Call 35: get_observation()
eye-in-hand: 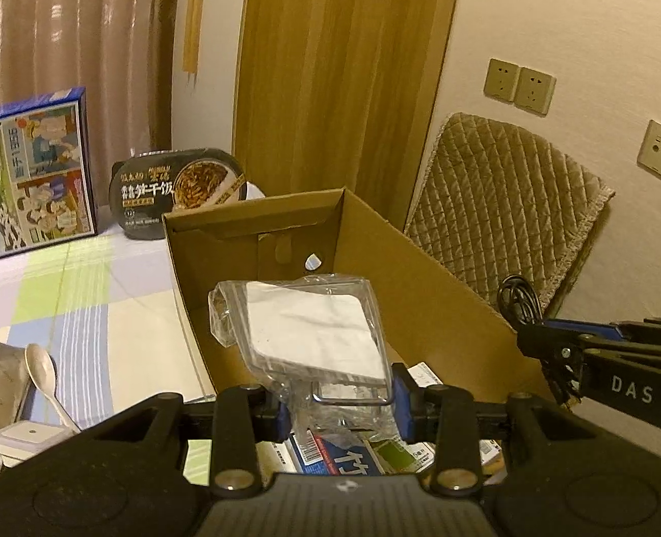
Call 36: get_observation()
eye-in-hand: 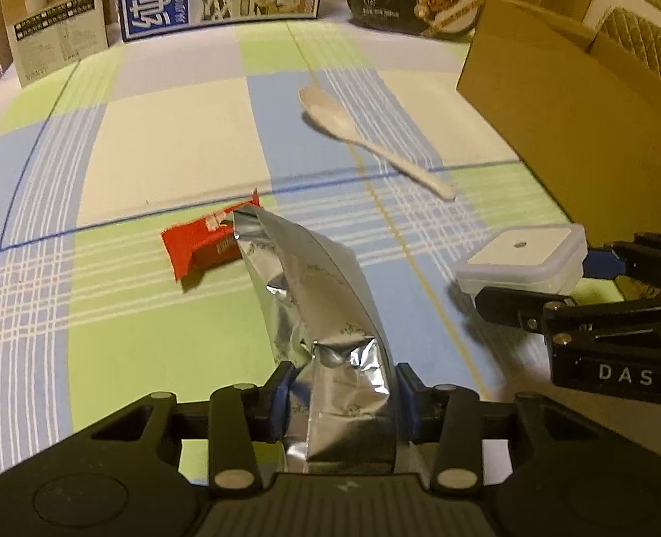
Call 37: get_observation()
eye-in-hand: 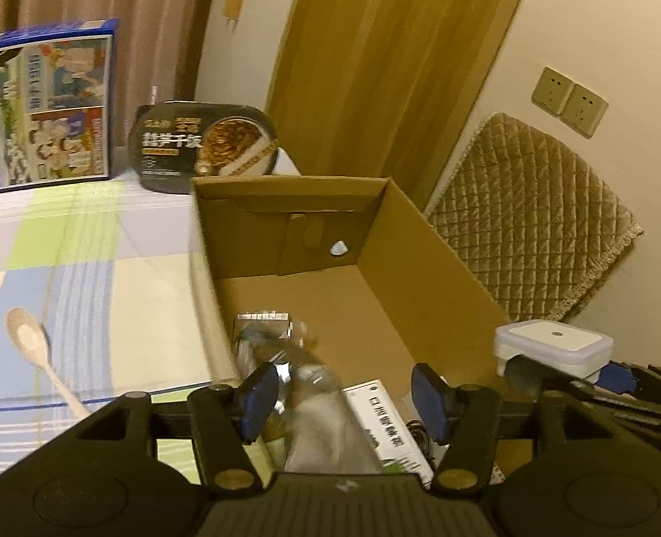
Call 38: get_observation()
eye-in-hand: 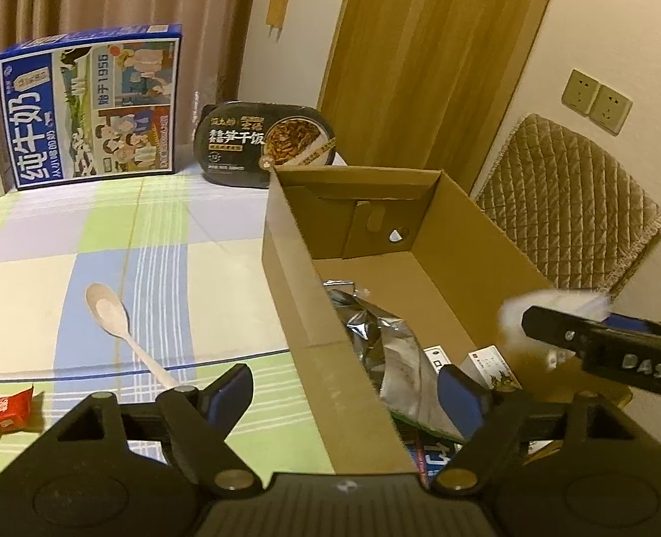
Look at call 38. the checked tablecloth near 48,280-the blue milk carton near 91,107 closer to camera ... The checked tablecloth.
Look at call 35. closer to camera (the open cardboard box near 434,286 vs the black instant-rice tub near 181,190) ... The open cardboard box.
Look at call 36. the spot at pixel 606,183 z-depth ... 24 cm.
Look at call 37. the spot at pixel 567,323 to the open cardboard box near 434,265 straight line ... 52 cm.
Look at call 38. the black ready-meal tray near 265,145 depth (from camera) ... 54 cm.
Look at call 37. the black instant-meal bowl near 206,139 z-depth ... 48 cm.
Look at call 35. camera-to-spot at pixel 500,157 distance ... 69 cm.
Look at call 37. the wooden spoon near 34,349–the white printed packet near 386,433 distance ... 33 cm.
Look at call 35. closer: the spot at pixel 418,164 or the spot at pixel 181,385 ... The spot at pixel 181,385.
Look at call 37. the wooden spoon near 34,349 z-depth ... 27 cm.
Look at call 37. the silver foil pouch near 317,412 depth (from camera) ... 21 cm.
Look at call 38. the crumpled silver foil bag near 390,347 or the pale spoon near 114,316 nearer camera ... The crumpled silver foil bag.
